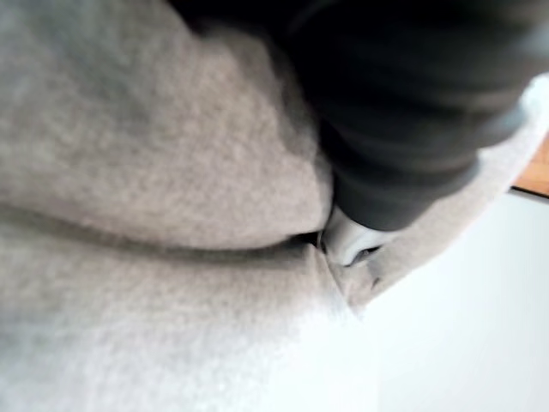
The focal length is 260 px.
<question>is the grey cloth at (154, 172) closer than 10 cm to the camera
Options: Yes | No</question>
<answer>Yes</answer>
